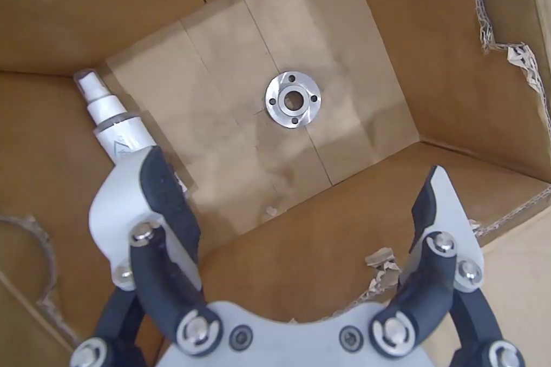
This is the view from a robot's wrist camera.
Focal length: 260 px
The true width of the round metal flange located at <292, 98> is 5.7 centimeters.
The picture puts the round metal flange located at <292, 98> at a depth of 25.5 centimeters.
